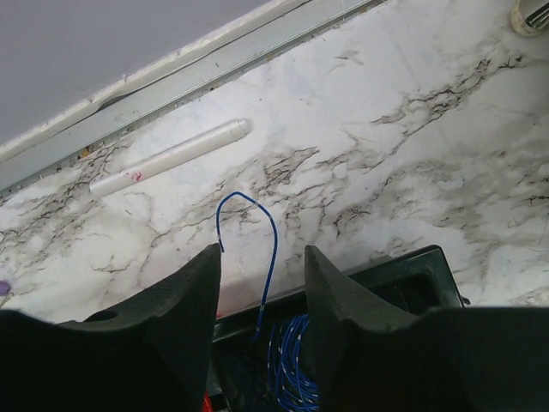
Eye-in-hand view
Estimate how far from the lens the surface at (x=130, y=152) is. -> 24.8 cm
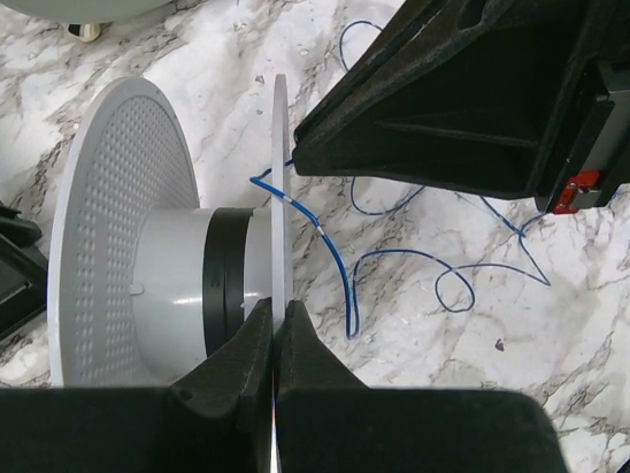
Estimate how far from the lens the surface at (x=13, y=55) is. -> 32.4 cm
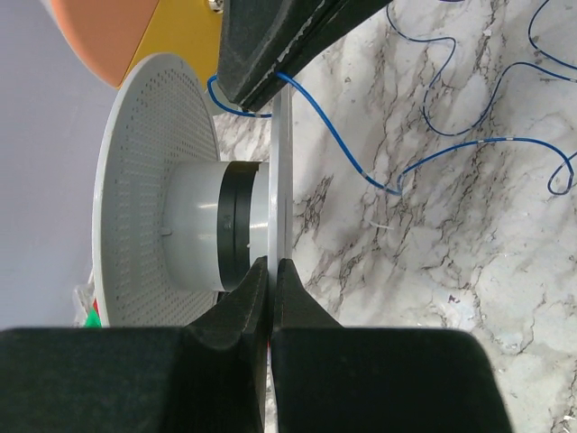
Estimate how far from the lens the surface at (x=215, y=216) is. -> 18.3 cm
